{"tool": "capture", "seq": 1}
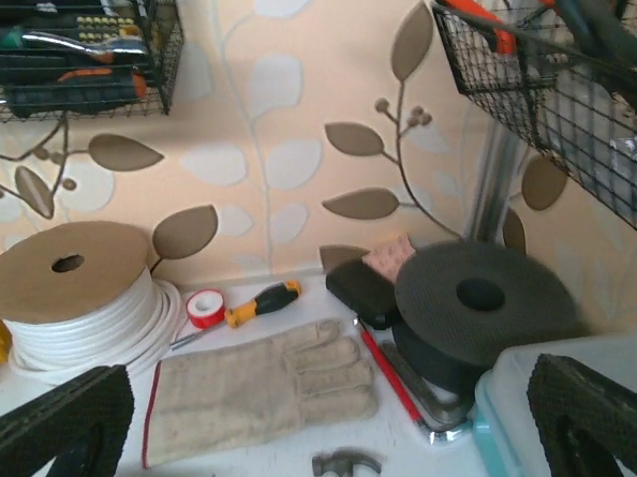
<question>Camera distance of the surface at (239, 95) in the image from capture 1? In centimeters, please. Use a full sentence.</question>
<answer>The camera is separated from the surface at (239, 95) in the image from capture 1 by 48.5 cm.</answer>
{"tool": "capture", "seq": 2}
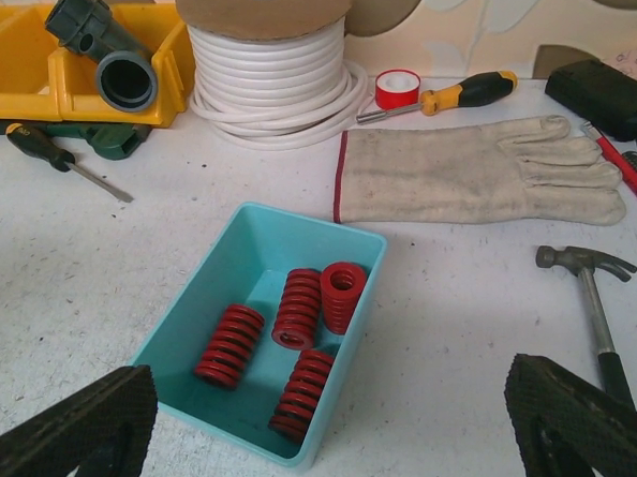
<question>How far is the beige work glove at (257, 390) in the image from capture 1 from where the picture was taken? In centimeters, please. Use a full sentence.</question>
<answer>The depth of the beige work glove at (257, 390) in the image from capture 1 is 44.9 cm.</answer>
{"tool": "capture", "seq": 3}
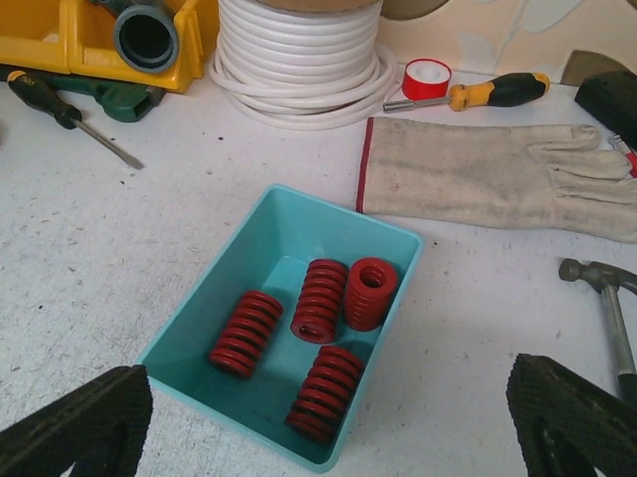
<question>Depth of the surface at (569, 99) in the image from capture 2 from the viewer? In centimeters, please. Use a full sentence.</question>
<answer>Seen from the camera, the surface at (569, 99) in the image from capture 2 lies at a depth of 44.0 cm.</answer>
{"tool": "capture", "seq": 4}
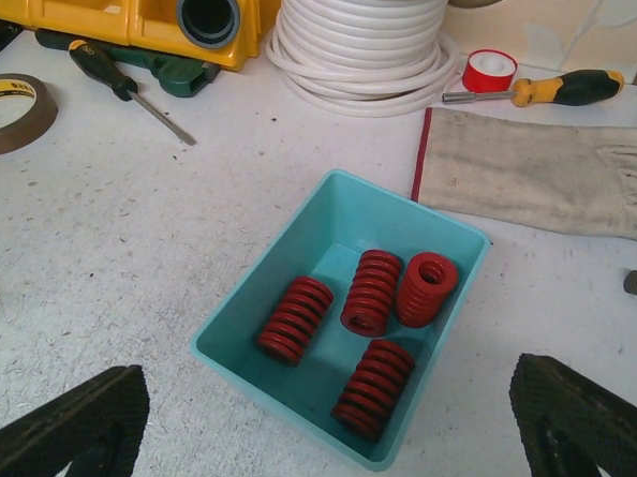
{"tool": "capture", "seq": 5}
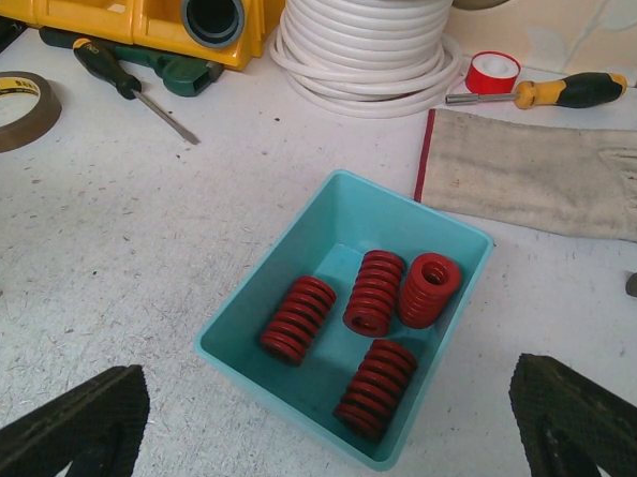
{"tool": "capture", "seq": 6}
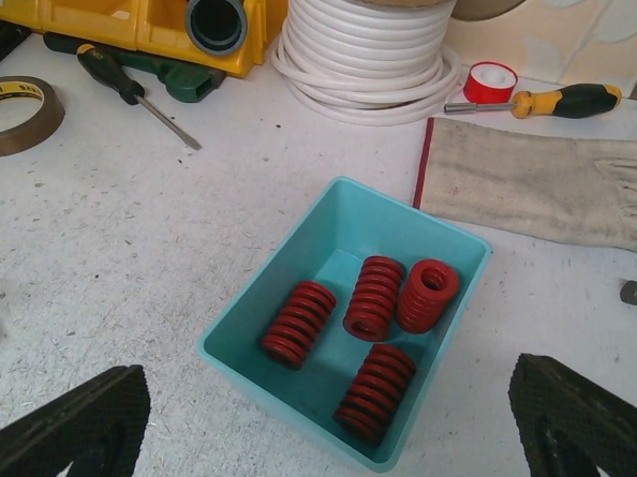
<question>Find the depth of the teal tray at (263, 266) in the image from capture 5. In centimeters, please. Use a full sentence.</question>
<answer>From where the picture was taken, the teal tray at (263, 266) in the image from capture 5 is about 23.0 cm away.</answer>
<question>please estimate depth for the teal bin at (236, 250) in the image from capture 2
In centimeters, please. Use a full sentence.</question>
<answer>The teal bin at (236, 250) in the image from capture 2 lies at roughly 29.7 cm from the camera.</answer>
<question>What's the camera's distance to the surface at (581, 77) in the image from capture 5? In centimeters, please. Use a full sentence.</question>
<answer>The camera sees the surface at (581, 77) in the image from capture 5 at a depth of 40.9 cm.</answer>
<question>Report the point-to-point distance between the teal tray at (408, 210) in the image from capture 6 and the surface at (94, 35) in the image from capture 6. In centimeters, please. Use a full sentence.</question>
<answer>The direct distance between the teal tray at (408, 210) in the image from capture 6 and the surface at (94, 35) in the image from capture 6 works out to 39.8 cm.</answer>
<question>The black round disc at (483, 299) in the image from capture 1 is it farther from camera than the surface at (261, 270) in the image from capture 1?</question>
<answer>No.</answer>
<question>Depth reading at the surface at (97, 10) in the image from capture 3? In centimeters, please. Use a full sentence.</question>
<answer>The surface at (97, 10) in the image from capture 3 lies at roughly 43.0 cm from the camera.</answer>
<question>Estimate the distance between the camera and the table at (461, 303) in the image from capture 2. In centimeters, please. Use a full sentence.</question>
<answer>The distance from the camera to the table at (461, 303) in the image from capture 2 is 31.1 cm.</answer>
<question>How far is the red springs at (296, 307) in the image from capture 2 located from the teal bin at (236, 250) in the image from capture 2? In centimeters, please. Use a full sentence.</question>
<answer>distance from the red springs at (296, 307) in the image from capture 2 to the teal bin at (236, 250) in the image from capture 2 is roughly 5.9 cm</answer>
